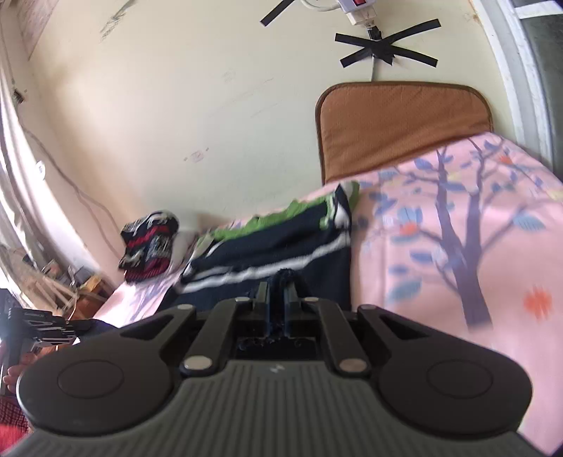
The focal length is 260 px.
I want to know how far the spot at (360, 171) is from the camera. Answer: ~0.527 metres
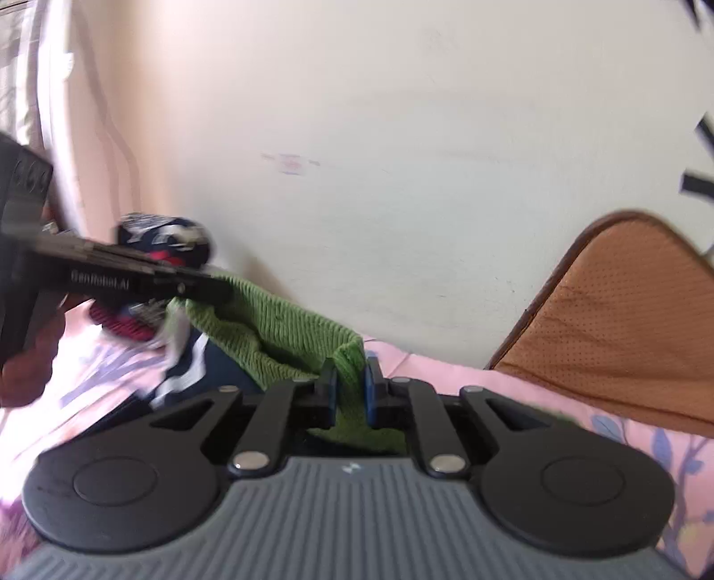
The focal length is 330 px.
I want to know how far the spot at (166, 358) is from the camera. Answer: ~0.368 metres
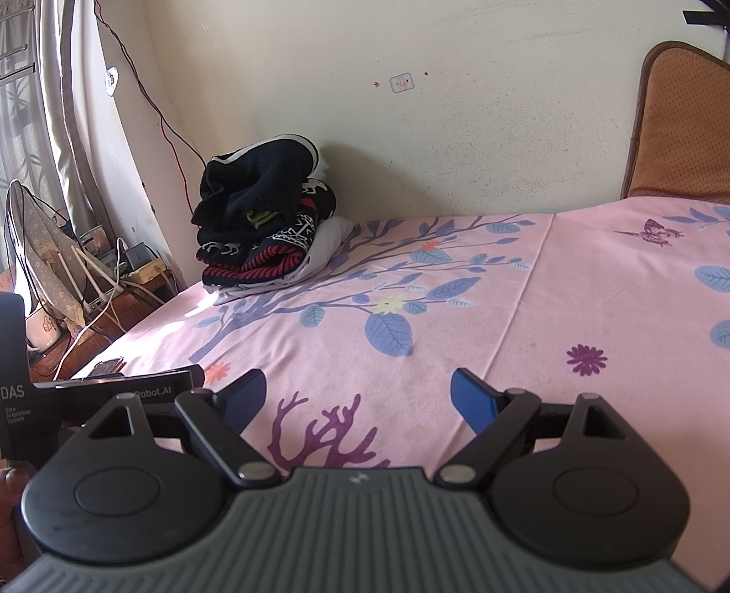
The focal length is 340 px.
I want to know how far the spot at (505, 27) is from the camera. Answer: ~0.279 metres
